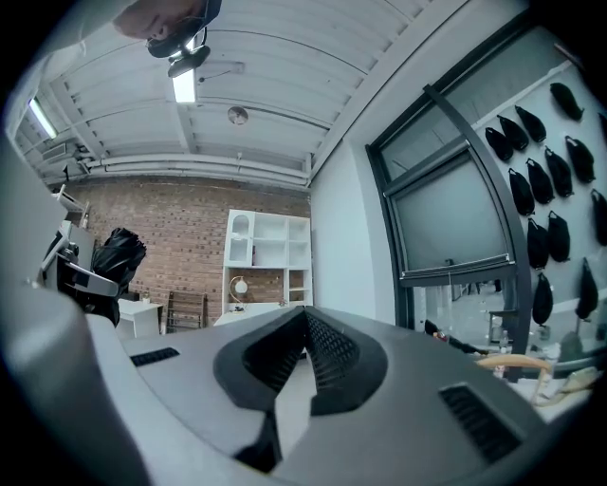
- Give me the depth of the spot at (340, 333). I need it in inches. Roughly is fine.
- Around 3 in.
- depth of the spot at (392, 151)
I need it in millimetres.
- It's roughly 1217 mm from the lens.
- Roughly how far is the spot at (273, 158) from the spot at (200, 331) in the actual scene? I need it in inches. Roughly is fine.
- About 93 in.
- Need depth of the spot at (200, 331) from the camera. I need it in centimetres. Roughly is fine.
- Roughly 6 cm from the viewpoint.
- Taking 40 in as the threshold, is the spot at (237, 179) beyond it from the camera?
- yes
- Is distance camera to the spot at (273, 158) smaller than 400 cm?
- yes
